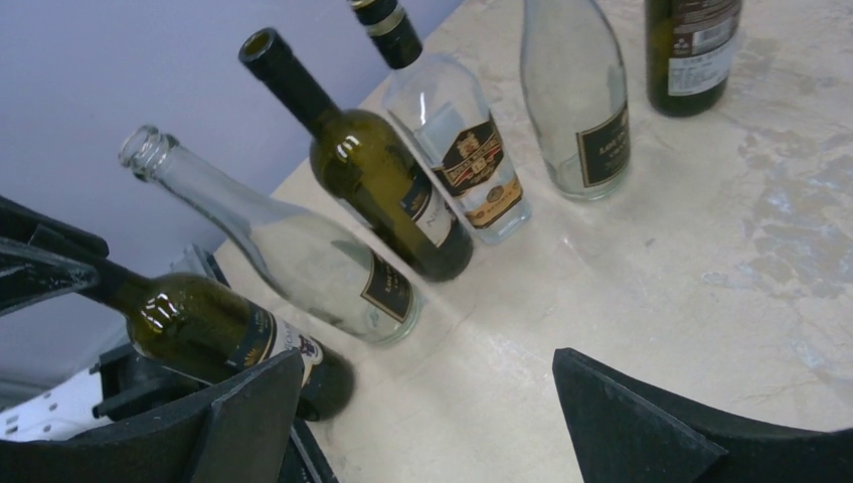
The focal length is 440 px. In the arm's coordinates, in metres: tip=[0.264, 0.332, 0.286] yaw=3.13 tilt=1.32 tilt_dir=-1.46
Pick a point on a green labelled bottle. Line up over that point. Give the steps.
Green labelled bottle: pixel (368, 171)
Where the gripper would land: (564, 449)
Offset right in the image ≈ -0.083 m
Offset up in the image ≈ 0.174 m
Image right, in the arm's axes = (cos(yaw), sin(yaw)) = (cos(3.13), sin(3.13)) = (-1.000, 0.012)
Image up, in the arm's axes = (-sin(yaw), cos(yaw)) = (-0.012, -1.000)
Move = offset right × image right + offset up × image up = -0.083 × (-1.000, 0.012) + 0.174 × (-0.012, -1.000) = (0.081, -0.175) m
Goal = tip + move = (0.264, 0.332) + (0.081, -0.175) = (0.345, 0.157) m
Distance to move = √(0.081² + (-0.175)²) = 0.193 m
Lined up already (within 0.02 m)? 0.193 ≥ 0.02, so no
